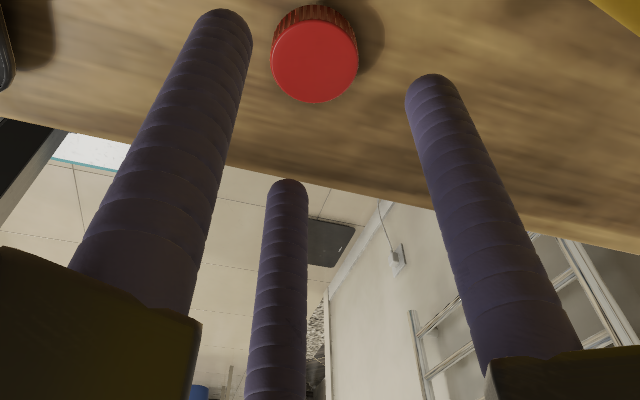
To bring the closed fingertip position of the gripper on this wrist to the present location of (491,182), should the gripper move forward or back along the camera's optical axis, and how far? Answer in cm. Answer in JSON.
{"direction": "back", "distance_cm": 5.0}

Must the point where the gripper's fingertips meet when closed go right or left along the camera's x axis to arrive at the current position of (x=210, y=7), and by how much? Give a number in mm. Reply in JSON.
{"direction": "left", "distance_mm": 42}

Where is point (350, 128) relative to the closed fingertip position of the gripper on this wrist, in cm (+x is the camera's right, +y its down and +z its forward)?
(1.7, -0.4, 6.1)

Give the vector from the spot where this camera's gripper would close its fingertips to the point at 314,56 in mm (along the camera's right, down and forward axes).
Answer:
(0, -25, 16)

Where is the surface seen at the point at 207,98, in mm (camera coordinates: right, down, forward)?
(-22, -20, 77)

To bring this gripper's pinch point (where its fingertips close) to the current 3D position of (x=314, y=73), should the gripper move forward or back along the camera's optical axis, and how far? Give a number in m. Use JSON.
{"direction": "forward", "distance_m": 0.022}

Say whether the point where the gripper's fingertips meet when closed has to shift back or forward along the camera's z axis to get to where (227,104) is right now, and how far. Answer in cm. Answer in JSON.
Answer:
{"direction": "back", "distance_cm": 5.6}

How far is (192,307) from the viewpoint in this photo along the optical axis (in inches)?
82.16

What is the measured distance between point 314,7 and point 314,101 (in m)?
0.04

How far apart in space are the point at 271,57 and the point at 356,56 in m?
0.03

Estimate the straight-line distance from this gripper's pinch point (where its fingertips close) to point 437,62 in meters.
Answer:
0.07

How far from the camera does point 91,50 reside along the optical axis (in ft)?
0.55

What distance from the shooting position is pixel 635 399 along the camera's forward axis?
0.05m

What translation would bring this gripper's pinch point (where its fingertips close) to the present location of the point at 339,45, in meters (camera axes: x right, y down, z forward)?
(0.009, -0.028, 0.013)

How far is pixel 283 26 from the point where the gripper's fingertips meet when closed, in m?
0.04

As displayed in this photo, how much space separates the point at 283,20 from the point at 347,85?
3.6 cm

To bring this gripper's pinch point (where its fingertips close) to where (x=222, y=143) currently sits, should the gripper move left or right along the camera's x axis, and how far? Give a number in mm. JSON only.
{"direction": "left", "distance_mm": 17}

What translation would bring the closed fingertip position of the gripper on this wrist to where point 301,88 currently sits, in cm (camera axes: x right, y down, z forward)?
(-0.6, -1.5, 2.6)

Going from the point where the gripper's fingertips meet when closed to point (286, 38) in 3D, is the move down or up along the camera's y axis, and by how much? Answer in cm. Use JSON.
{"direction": "up", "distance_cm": 3.0}

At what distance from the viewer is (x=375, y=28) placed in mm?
162
